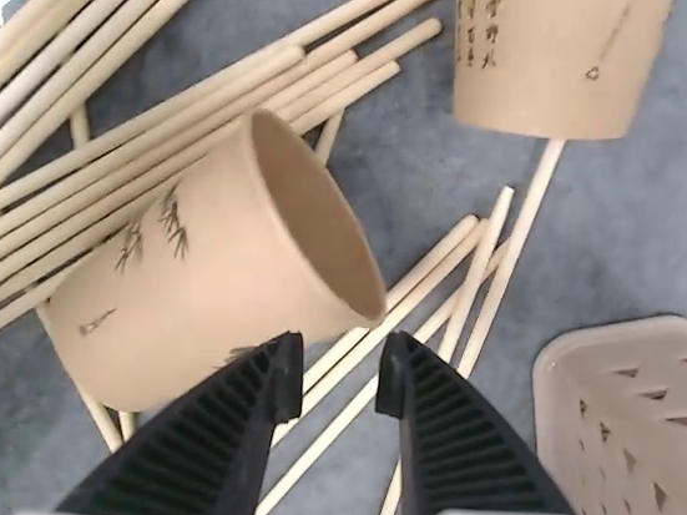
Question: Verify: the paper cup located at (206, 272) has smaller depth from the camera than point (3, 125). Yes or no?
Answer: yes

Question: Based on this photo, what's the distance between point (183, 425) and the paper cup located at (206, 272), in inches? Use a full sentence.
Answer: In the real scene, point (183, 425) and the paper cup located at (206, 272) are separated by 2.4 inches, point to point.

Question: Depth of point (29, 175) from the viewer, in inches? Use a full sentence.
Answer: The z-distance from the camera to point (29, 175) is 7.7 inches.

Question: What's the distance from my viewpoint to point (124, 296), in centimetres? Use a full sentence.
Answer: Measured from the camera, point (124, 296) is 16.3 centimetres away.

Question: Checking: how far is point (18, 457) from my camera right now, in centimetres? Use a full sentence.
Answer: Point (18, 457) sits 23.5 centimetres from the camera.

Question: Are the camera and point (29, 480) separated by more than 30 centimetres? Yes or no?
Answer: no

